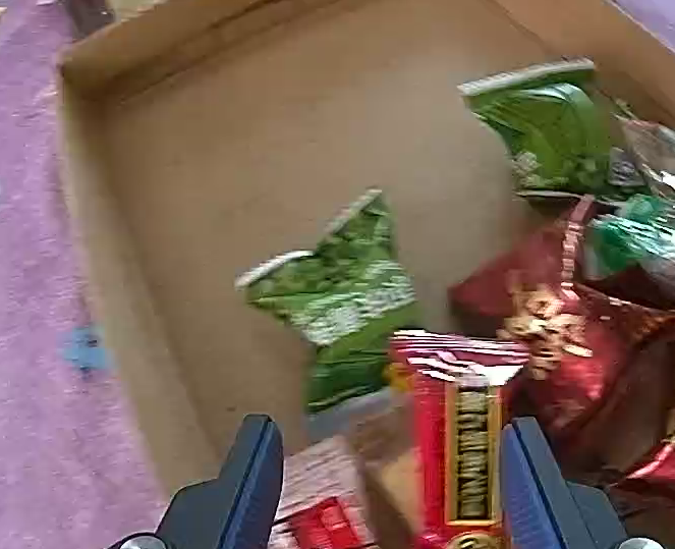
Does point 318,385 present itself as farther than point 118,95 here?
No

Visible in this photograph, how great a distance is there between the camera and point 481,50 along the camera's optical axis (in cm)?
25.5

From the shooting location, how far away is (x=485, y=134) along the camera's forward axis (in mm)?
230

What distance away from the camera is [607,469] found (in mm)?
160

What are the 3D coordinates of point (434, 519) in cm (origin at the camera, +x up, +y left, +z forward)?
(-5.9, -2.2, 14.0)

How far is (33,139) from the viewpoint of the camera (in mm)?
281

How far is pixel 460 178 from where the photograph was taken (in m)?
0.221

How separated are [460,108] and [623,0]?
0.375 ft

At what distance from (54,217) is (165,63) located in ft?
0.283

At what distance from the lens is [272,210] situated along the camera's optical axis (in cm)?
22.8

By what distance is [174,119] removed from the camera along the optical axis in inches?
10.29

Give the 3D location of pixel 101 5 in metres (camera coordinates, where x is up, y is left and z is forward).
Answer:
(0.153, 0.138, 0.318)

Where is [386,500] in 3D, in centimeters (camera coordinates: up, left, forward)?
(-6.2, -1.3, 16.4)

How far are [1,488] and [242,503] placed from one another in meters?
0.152

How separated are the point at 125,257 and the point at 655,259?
0.175 meters

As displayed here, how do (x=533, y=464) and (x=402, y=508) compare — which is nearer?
(x=533, y=464)

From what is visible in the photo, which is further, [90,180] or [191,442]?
[90,180]

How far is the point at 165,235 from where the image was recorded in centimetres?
23.1

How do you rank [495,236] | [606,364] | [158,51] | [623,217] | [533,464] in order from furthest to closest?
[158,51] > [495,236] > [623,217] > [606,364] > [533,464]

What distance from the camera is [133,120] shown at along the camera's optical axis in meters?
0.266

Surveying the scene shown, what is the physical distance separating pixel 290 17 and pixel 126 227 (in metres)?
0.130

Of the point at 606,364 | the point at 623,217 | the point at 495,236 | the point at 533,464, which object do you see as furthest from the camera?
the point at 495,236
